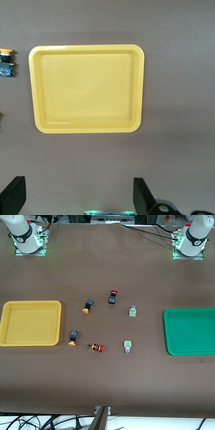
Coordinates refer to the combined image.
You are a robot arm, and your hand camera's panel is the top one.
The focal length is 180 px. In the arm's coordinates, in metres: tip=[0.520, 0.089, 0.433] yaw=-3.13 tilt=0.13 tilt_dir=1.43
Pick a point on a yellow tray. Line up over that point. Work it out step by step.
Yellow tray: pixel (85, 47)
Spot straight below the gripper: (91, 100)
Offset right in the image ≈ -0.015 m
Offset up in the image ≈ 0.159 m
Image right, in the arm's axes = (cos(yaw), sin(yaw)) = (cos(-3.13), sin(-3.13)) = (-1.000, -0.012)
Image up, in the arm's axes = (-sin(yaw), cos(yaw)) = (0.012, -1.000)
Move = offset right × image right + offset up × image up = -0.015 × (-1.000, -0.012) + 0.159 × (0.012, -1.000) = (0.017, -0.159) m
New position = tip + move = (0.520, 0.089) + (0.017, -0.159) = (0.537, -0.070) m
Distance to move = √(0.017² + (-0.159)²) = 0.160 m
Already lined up (within 0.02 m)? 0.160 ≥ 0.02, so no
